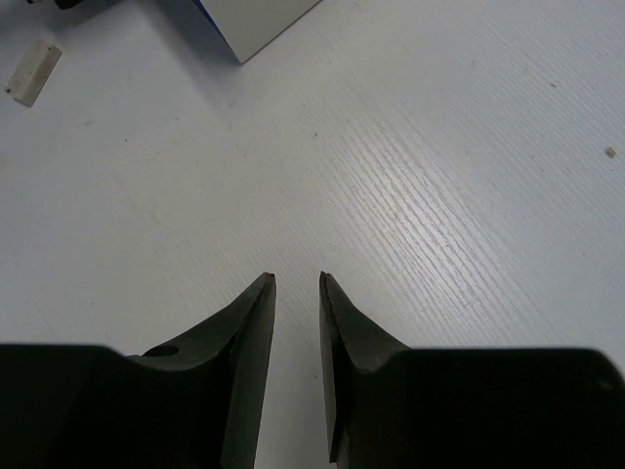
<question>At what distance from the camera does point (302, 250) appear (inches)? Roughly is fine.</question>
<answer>10 inches.</answer>
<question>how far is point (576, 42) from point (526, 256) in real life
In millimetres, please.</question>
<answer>Estimated: 146 millimetres.</answer>
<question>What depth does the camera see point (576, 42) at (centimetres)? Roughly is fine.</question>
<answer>Around 25 centimetres.</answer>
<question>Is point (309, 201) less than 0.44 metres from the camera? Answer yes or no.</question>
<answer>Yes.</answer>
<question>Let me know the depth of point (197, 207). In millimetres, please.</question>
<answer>Looks like 281 millimetres.</answer>
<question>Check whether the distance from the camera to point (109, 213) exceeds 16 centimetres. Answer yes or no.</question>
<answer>Yes.</answer>
